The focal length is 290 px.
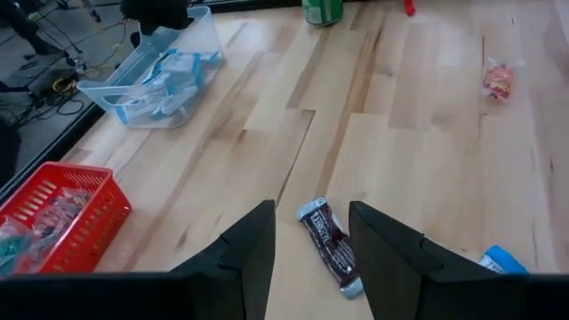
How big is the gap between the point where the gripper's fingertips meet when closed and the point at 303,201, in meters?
0.175

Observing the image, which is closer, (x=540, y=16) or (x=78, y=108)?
(x=540, y=16)

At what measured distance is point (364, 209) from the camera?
9.6cm

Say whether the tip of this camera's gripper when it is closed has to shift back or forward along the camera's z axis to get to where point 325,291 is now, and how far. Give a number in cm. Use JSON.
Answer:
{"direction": "forward", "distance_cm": 11.8}

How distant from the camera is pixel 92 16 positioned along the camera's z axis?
3.402 m

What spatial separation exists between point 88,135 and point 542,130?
1.903 feet

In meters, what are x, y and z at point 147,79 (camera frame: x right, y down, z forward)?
(-0.221, -0.131, 0.452)

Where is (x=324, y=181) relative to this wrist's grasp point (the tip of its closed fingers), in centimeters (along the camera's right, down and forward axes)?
(2.7, 0.0, 18.2)

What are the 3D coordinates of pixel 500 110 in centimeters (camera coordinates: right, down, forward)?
(21.9, -5.3, 29.3)

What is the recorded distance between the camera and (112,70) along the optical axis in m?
2.517

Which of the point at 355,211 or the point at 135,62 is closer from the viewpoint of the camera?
the point at 355,211

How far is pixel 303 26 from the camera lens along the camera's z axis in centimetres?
49.4

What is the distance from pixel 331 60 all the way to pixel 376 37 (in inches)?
3.09

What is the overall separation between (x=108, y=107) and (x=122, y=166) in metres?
0.092

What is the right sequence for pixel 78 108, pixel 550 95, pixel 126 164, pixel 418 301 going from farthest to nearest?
pixel 78 108, pixel 126 164, pixel 550 95, pixel 418 301

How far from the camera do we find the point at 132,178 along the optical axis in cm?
36.2

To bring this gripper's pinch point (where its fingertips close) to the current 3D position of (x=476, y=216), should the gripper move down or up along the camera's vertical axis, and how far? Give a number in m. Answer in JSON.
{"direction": "down", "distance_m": 0.025}

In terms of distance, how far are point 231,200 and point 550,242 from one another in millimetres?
271

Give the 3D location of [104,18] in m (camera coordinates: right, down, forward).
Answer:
(-2.156, -1.705, 3.361)

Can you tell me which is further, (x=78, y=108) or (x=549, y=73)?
(x=78, y=108)

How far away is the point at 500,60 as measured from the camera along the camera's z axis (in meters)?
0.335

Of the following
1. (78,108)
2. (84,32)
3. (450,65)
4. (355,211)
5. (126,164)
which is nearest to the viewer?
(355,211)

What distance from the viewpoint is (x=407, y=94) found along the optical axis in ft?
1.110

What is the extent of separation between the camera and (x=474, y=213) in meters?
0.236

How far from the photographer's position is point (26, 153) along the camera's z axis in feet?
6.712

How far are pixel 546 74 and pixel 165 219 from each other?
1.440 ft

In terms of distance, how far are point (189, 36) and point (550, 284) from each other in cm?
47.8
